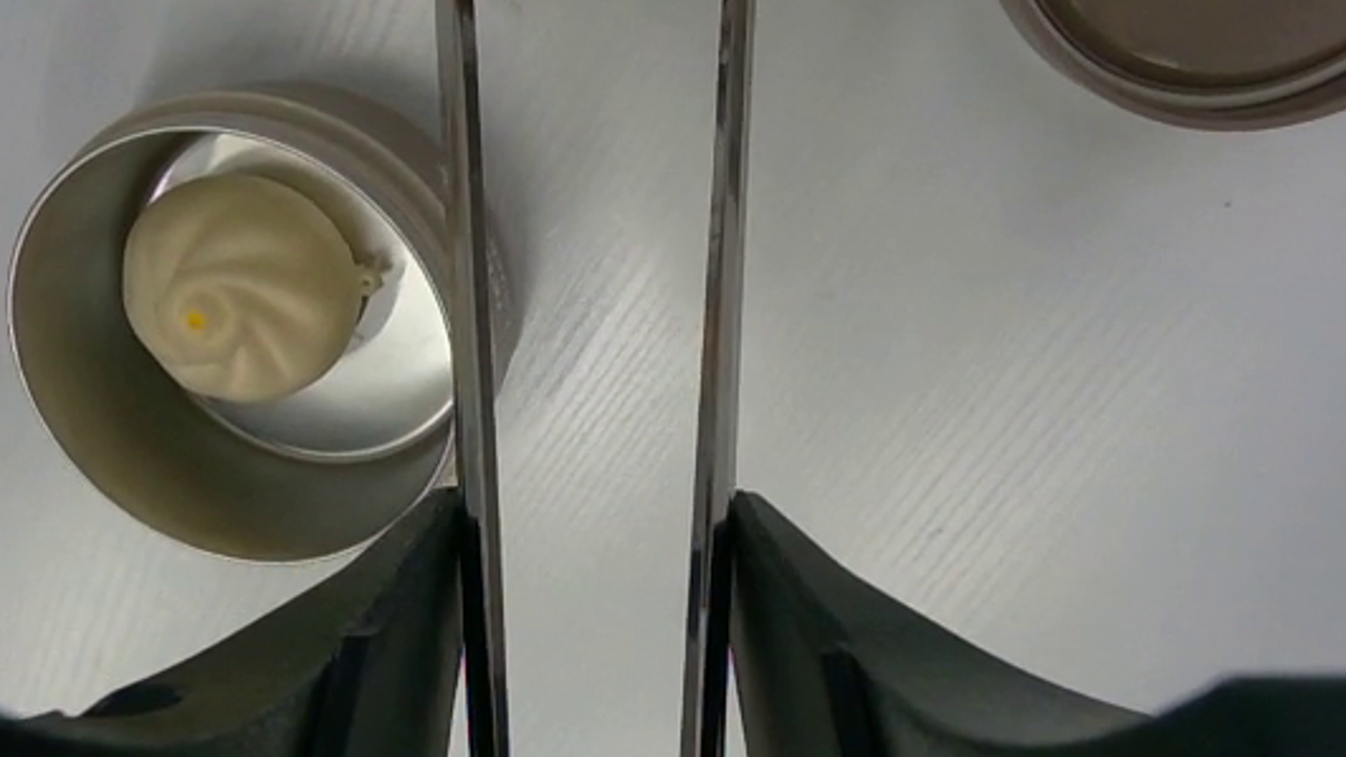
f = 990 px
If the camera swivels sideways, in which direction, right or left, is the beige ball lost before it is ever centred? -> right
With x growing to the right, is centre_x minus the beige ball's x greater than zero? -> yes
